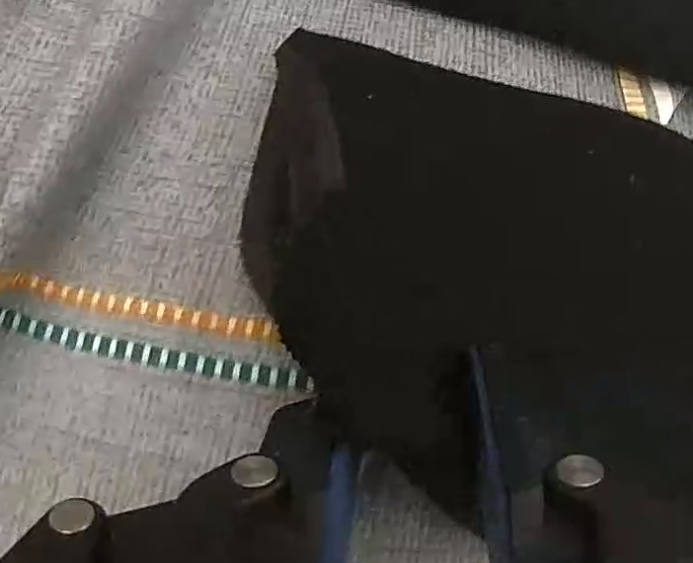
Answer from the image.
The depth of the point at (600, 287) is 13.3 cm.
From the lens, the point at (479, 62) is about 16.1 cm away.
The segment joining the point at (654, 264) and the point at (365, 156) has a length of 7.7 cm.
